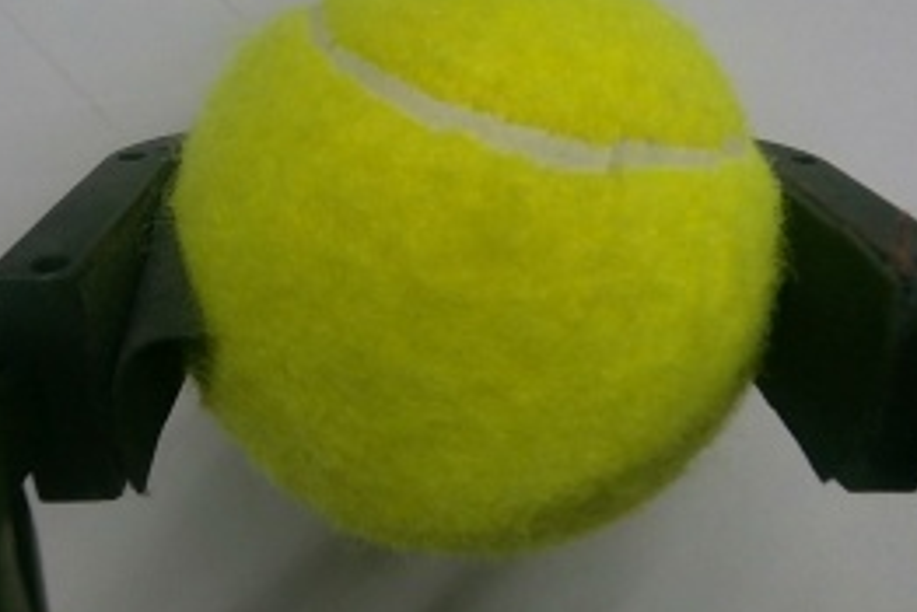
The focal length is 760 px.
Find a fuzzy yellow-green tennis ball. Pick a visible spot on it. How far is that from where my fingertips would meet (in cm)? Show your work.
Where the fingertips would meet: at (453, 201), depth ≈ 10.8 cm
Fuzzy yellow-green tennis ball: at (477, 201), depth ≈ 5.3 cm
Ahead = object depth - fingertip depth = 5.3 - 10.8 = -5.5 cm
Right of the fingertips ≈ -0.1 cm
Down from the fingertips ≈ 0.2 cm
Distance = sqrt(ahead^2 + right^2 + down^2) = sqrt((-5.5)^2 + (-0.1)^2 + 0.2^2) = 5.5 cm
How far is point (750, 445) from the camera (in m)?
0.132
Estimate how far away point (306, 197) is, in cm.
5.7
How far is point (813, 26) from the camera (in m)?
0.152
